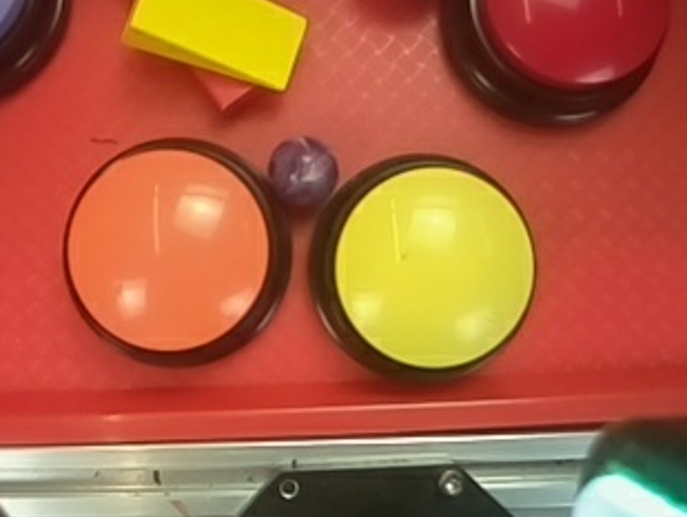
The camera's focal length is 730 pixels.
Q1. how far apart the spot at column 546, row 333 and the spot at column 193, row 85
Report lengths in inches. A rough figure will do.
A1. 7 in or so.

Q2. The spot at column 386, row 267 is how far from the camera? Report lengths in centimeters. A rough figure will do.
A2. The depth is 26 cm.

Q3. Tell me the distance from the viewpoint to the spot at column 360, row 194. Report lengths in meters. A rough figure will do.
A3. I'd estimate 0.26 m.

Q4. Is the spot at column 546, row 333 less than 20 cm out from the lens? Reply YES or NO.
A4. NO

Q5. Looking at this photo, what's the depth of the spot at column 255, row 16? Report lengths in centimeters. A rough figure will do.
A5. Its depth is about 26 cm.

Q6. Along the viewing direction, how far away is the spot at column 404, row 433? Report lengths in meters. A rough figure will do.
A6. Around 0.28 m.

